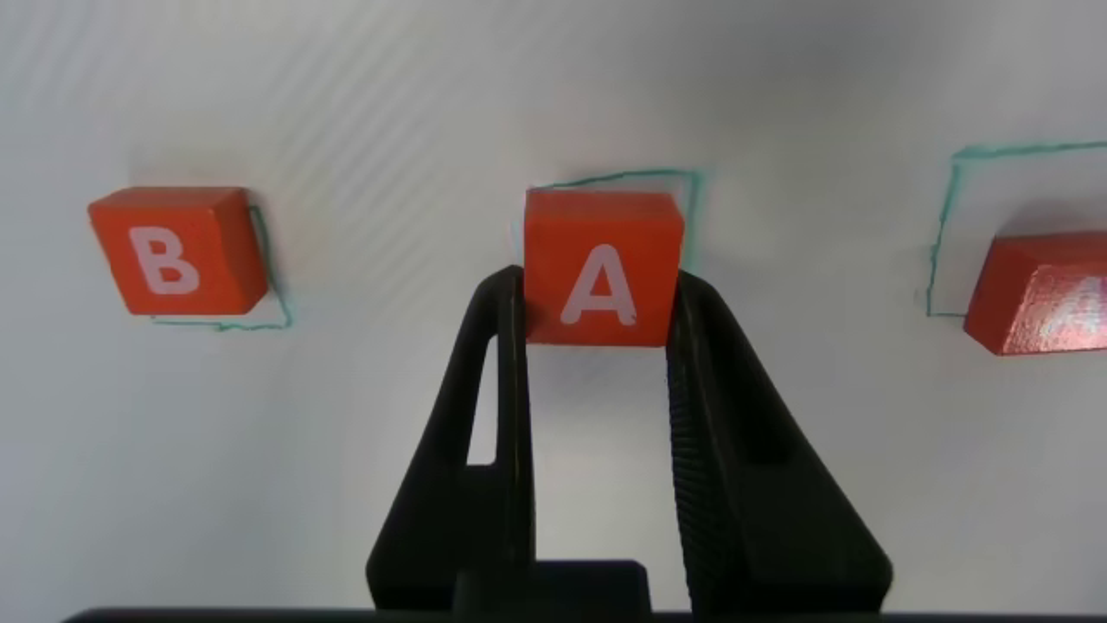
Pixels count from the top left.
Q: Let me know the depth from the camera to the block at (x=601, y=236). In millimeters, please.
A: Maybe 114 millimeters.
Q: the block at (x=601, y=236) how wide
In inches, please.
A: 1.2 inches wide.
